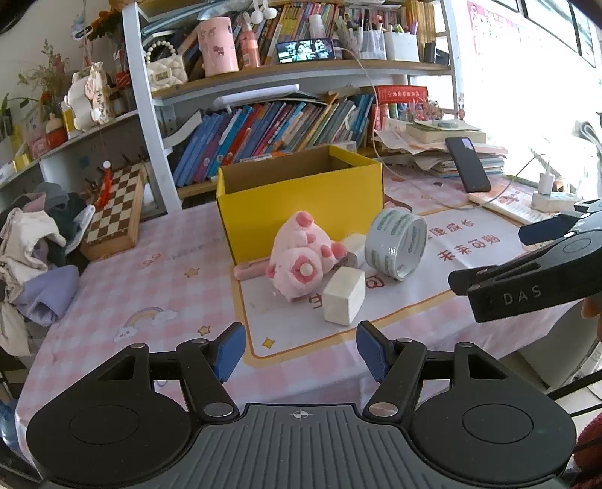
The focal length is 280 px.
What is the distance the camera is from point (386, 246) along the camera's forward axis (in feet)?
0.98

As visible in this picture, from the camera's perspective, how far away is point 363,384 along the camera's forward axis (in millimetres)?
238

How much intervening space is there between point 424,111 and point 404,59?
0.21 m

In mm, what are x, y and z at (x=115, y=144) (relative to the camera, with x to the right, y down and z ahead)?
(-657, -405, 770)

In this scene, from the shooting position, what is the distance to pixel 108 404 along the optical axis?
5.3 centimetres

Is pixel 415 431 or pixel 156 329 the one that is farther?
pixel 156 329

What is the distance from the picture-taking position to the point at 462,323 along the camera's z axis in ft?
0.85

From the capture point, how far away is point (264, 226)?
14.71 inches

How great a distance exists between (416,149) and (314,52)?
0.37 m

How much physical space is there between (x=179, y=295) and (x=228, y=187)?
254 mm

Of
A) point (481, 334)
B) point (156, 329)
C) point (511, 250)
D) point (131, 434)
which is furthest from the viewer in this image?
point (511, 250)

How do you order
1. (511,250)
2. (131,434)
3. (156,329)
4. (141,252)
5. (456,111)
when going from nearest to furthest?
(131,434), (156,329), (511,250), (141,252), (456,111)

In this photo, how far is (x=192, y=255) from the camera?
466 mm

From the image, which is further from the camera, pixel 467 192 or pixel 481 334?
pixel 467 192

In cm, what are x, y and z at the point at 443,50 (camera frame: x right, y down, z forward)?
(46.3, -68.4, 64.0)

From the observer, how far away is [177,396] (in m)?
0.23

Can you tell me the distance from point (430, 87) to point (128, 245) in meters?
1.09

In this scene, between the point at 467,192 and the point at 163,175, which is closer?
the point at 467,192

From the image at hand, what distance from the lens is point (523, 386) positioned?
55 mm

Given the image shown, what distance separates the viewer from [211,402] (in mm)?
62

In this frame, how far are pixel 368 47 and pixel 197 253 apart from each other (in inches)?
26.79

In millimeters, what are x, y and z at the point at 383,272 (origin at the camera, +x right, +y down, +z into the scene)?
(96, 15, 321)

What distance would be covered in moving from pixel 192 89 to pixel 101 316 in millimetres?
585
